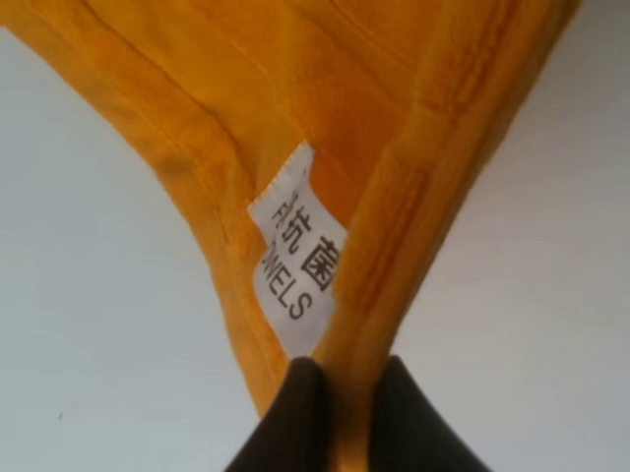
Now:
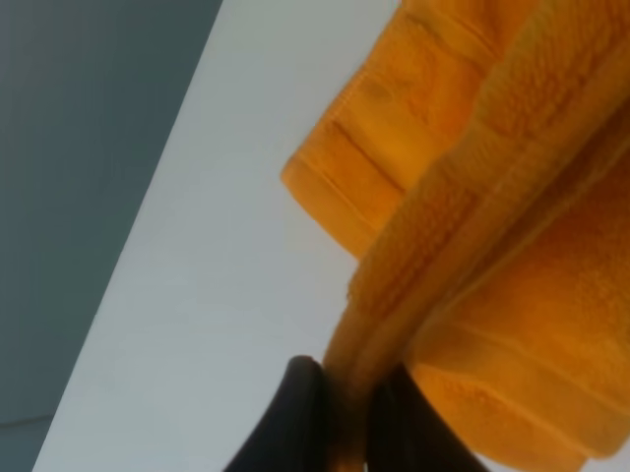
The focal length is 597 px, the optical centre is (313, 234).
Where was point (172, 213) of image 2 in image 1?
out of view
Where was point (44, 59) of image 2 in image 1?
out of view
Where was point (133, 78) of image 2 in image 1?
out of view
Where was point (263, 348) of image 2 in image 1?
[21, 186]
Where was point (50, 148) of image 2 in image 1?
out of view
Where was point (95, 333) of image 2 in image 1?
out of view
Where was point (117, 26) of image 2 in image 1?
out of view
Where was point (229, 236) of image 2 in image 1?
out of view
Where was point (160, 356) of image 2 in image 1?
out of view
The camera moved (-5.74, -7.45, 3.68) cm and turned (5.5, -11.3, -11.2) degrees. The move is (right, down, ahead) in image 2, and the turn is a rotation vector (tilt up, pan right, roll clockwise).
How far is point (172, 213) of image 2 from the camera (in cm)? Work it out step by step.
In image 1: out of view, so can't triangulate
Depth ≈ 34.5 cm
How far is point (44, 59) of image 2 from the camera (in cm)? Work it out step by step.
In image 1: out of view, so can't triangulate
Depth ≈ 41.1 cm
